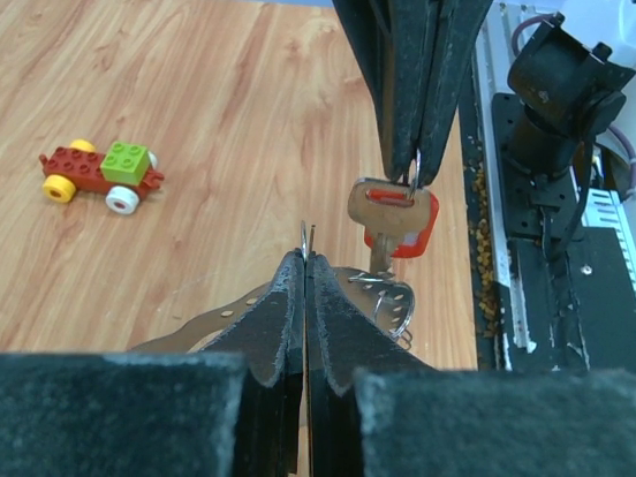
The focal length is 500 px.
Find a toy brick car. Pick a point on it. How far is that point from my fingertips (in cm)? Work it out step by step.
Where the fingertips would meet: at (306, 263), depth: about 14.9 cm
Toy brick car: at (116, 174), depth: about 44.3 cm
Forward = object depth - fingertip depth = 44.3 - 14.9 = 29.4 cm
Right of the fingertips: about -17.1 cm
Down from the fingertips: about -4.4 cm
Distance = sqrt(forward^2 + right^2 + down^2) = sqrt(29.4^2 + (-17.1)^2 + (-4.4)^2) = 34.3 cm
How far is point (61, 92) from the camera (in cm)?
56.7
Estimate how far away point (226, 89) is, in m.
0.578
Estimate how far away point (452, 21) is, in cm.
12.3
